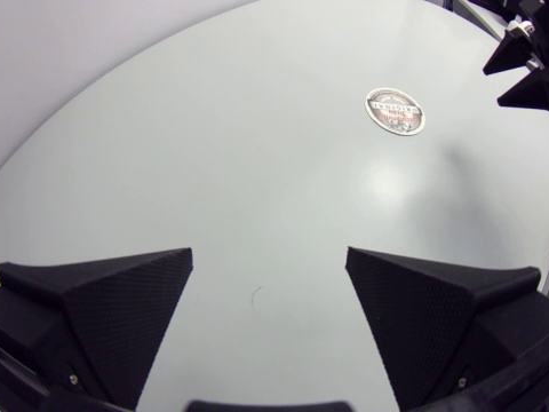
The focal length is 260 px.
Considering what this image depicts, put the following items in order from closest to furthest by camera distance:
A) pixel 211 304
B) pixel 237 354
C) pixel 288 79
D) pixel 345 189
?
pixel 237 354 → pixel 211 304 → pixel 345 189 → pixel 288 79

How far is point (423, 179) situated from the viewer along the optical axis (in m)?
0.299

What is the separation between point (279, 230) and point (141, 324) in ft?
0.713

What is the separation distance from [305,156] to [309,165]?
0.014m

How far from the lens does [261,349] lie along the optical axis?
230 millimetres

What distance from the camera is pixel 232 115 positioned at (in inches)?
14.01

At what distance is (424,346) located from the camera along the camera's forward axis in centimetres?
5.8

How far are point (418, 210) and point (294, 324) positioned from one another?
0.636 ft

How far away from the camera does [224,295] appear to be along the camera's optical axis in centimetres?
25.4

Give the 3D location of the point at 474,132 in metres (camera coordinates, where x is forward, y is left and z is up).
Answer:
(0.329, -0.338, 0.115)

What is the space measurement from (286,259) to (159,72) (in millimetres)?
418

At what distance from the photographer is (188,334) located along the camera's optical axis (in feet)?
0.778

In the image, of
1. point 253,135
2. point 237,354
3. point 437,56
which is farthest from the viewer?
point 437,56

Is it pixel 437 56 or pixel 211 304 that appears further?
pixel 437 56

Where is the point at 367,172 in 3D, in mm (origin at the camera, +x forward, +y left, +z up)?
(306, -116, 40)

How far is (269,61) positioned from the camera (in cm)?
40.9

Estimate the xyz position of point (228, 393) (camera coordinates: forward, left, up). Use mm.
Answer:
(210, 44, -190)

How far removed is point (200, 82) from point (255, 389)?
0.444 metres

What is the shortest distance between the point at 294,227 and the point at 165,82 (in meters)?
0.349

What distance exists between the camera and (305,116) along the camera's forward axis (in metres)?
0.348

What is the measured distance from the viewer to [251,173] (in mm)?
313

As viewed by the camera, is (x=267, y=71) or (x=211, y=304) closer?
(x=211, y=304)

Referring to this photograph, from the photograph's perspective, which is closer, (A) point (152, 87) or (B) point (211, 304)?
(B) point (211, 304)
